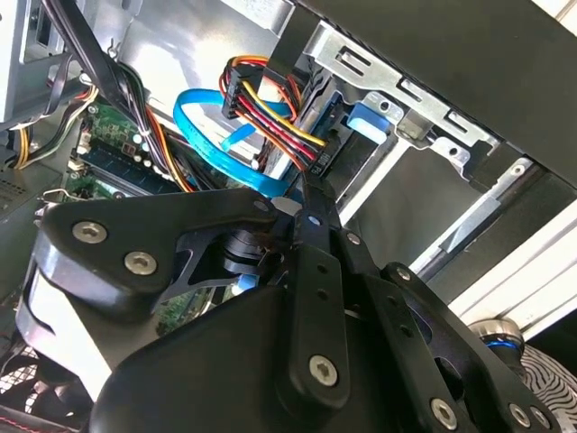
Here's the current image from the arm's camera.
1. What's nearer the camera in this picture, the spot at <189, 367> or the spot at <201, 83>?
the spot at <189, 367>
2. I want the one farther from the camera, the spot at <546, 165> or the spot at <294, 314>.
the spot at <546, 165>
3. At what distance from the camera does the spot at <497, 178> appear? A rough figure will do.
roughly 6 inches
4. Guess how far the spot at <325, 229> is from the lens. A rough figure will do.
roughly 5 inches
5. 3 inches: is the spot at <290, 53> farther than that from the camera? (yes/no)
yes
